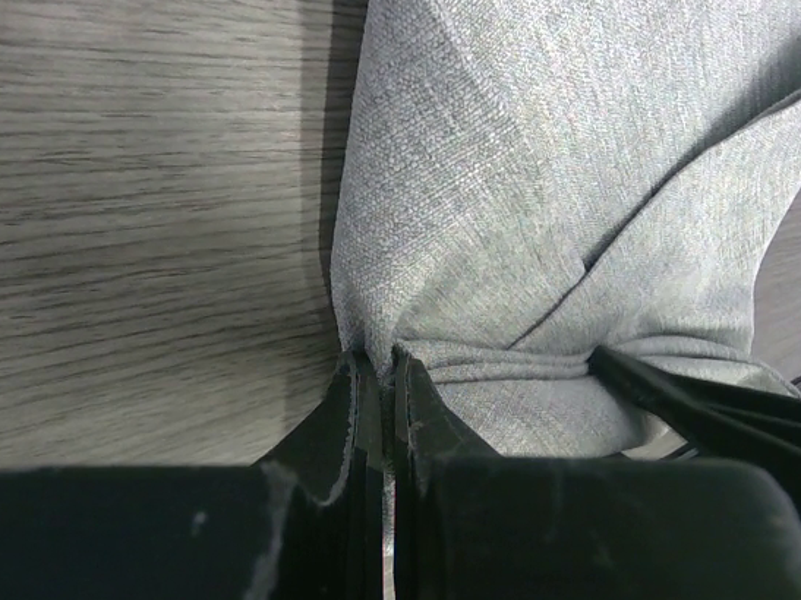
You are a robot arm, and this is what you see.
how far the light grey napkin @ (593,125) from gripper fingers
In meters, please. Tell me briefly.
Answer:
That's about 0.094 meters.
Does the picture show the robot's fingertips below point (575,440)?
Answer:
No.
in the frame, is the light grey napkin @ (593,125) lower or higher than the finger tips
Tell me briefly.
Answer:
In the frame, the light grey napkin @ (593,125) appears higher than the finger tips.
